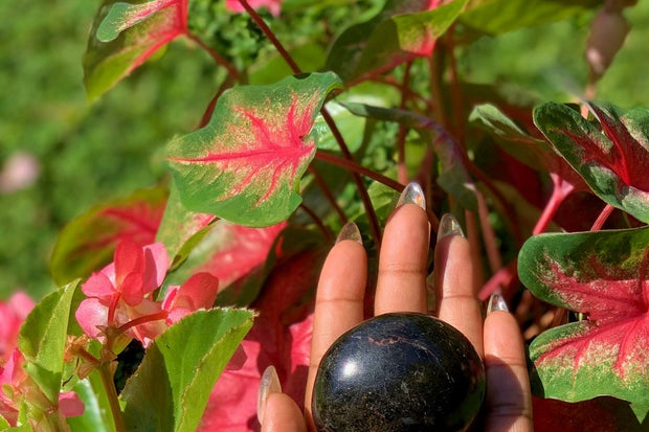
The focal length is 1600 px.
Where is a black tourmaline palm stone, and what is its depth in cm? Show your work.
Position in the image: (397, 386)
Edges: (313, 411), (483, 363)
Size in pixels = sqrt((483 - 313)**2 + (411 - 363)**2) = 177 px
Real size ~ 6.2 cm
Depth = focal length * real size / size in pixels = 1600 * 6.2 / 177 = 56.0 cm
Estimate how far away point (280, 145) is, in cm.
59.1
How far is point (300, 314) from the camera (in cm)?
65.4
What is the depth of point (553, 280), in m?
0.559
